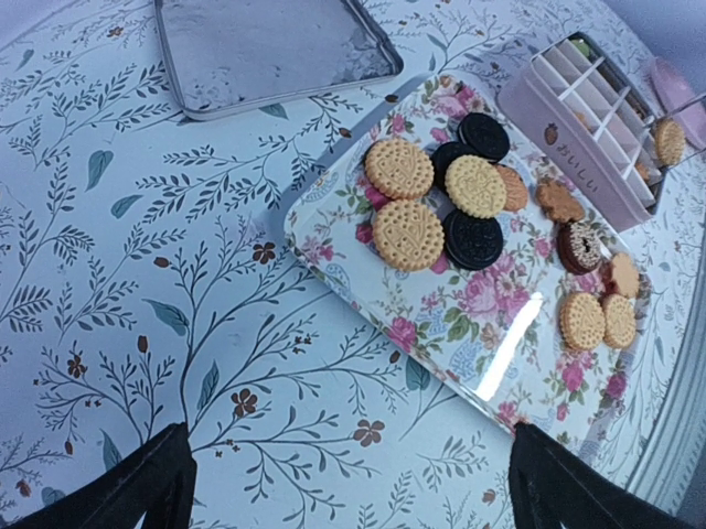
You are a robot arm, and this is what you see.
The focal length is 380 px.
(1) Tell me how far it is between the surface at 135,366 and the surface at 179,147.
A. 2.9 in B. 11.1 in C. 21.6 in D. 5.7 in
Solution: D
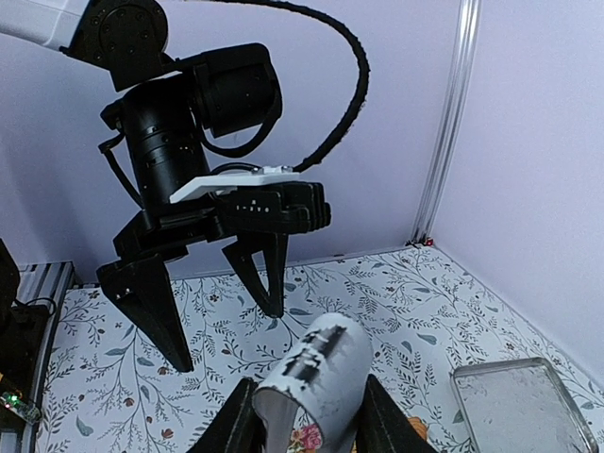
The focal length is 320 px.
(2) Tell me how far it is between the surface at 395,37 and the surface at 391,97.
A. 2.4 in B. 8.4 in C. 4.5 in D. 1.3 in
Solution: C
